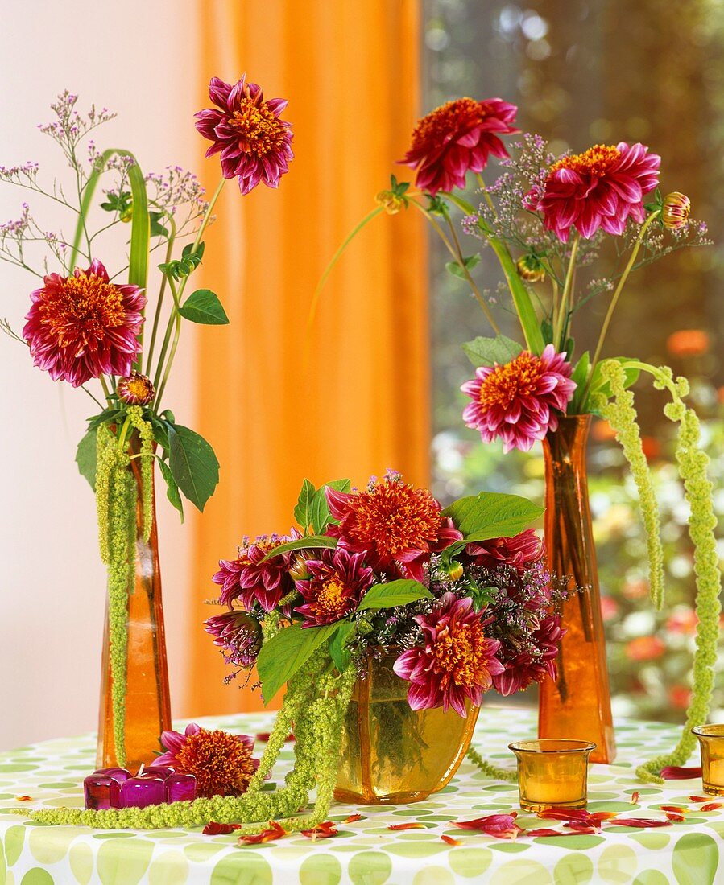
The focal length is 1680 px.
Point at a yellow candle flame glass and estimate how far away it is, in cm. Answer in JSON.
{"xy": [552, 772], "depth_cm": 130.3}
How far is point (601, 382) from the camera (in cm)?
152.9
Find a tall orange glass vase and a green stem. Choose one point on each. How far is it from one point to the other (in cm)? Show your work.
Tall orange glass vase: pixel (581, 603), depth ≈ 152.1 cm
Green stem: pixel (176, 306), depth ≈ 147.6 cm
Gap in the image plane ≈ 44.9 cm
Depth gap = 152.1 - 147.6 = 4.5 cm
Total distance = sqrt(gap in the image plane^2 + depth gap^2) = sqrt(44.9^2 + 4.5^2) = 45.1 cm
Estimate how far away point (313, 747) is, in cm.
132.2
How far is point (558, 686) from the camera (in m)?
1.516
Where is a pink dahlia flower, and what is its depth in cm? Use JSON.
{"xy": [390, 524], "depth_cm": 129.9}
